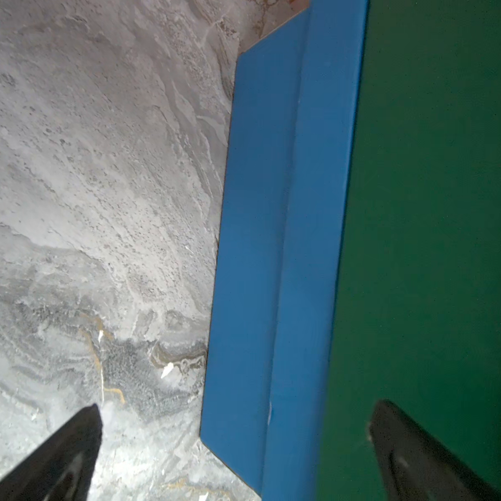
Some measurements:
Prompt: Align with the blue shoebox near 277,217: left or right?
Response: Right

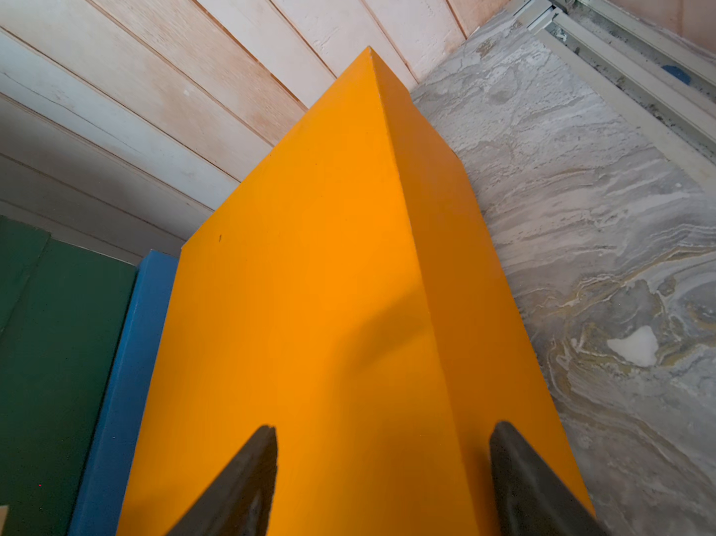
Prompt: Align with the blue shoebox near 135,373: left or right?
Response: Left

